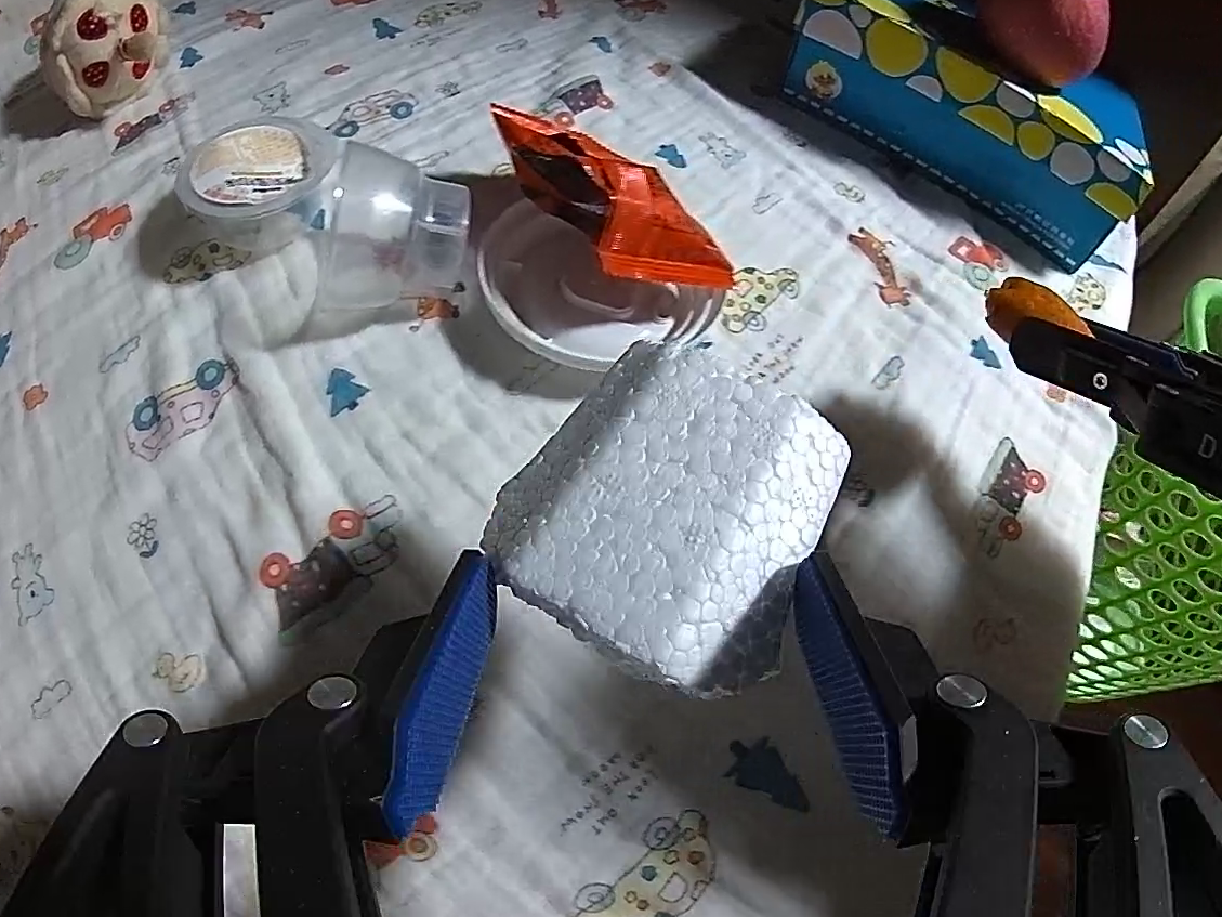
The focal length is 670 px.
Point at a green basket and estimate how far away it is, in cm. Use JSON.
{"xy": [1168, 616], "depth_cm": 26.9}
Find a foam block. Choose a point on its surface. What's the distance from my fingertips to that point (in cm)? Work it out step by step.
Where the fingertips would meet: pixel (639, 572), depth ≈ 13.1 cm
Foam block: pixel (662, 523), depth ≈ 11.1 cm
Forward = object depth - fingertip depth = 11.1 - 13.1 = -2.0 cm
Right of the fingertips ≈ 0.4 cm
Down from the fingertips ≈ -1.4 cm
Straight-line distance = √(forward² + right² + down²) = √((-2.0)² + 0.4² + (-1.4)²) = 2.5 cm
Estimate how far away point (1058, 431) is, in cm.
26.6
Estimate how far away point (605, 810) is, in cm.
16.4
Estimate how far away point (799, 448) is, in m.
0.123
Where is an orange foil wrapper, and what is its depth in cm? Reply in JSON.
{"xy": [608, 196], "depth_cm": 21.1}
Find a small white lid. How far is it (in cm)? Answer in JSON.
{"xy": [548, 293], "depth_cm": 25.3}
